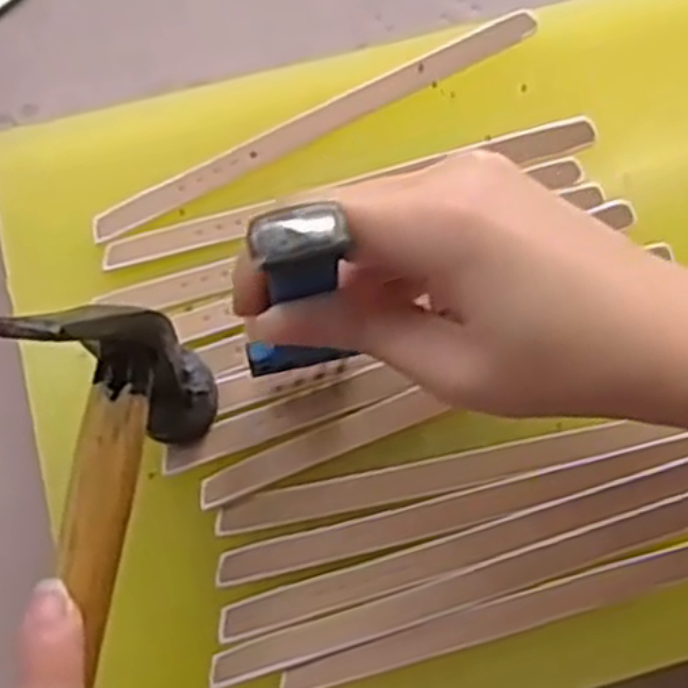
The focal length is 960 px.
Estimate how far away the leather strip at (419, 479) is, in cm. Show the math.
Opposite edges: (216, 520), (674, 429)
Actual size ≈ 17.2 cm
Size in the image = √((674 - 216)² + (520 - 429)²) = 467 px
Distance from the camera = focal length · actual size / size in the image = 960 · 17.2 / 467 = 35.4 cm
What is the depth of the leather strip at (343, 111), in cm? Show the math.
Opposite edges: (93, 234), (534, 17)
Actual size ≈ 20.4 cm
Size in the image = √((534 - 93)² + (234 - 17)²) = 491 px
Distance from the camera = focal length · actual size / size in the image = 960 · 20.4 / 491 = 39.9 cm
